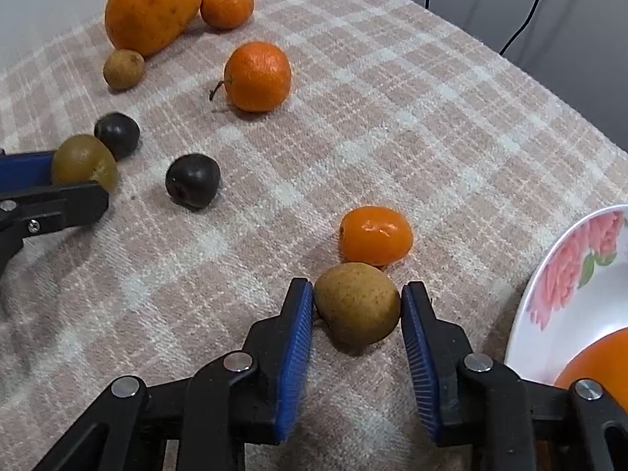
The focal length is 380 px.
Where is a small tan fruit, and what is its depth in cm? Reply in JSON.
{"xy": [358, 302], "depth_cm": 11.3}
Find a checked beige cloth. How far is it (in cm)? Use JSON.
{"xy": [402, 113], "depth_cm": 20.1}
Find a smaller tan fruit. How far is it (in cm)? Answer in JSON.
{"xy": [125, 66], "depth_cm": 18.3}
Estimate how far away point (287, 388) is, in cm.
7.5
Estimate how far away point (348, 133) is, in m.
0.19
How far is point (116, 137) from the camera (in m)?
0.15
